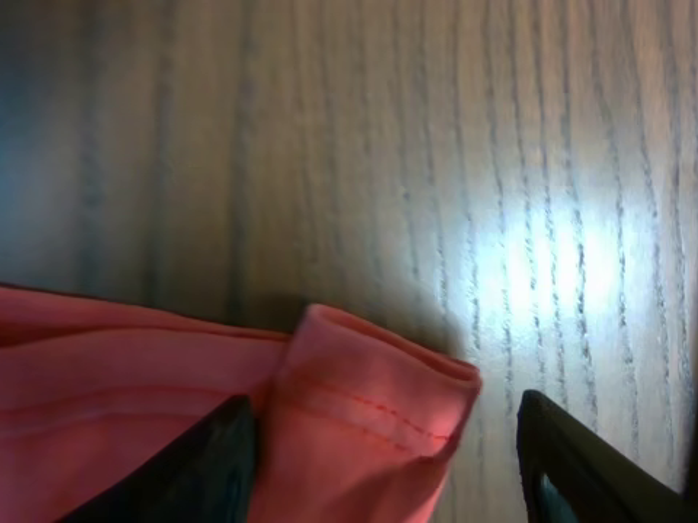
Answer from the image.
1. camera to the surface at [532, 475] distance pls
Options: 8 centimetres | 2 centimetres | 4 centimetres | 18 centimetres
8 centimetres
2. Kindly provide the distance between the surface at [413, 172] and the surface at [662, 146].
Options: 6 centimetres | 3 centimetres
6 centimetres
3. What's the range from the camera to the surface at [662, 146]?
Options: 17 centimetres | 29 centimetres | 49 centimetres | 10 centimetres
10 centimetres
4. Given 20 centimetres, is the surface at [691, 451] nearer the camera than that?
Options: Yes | No
Yes
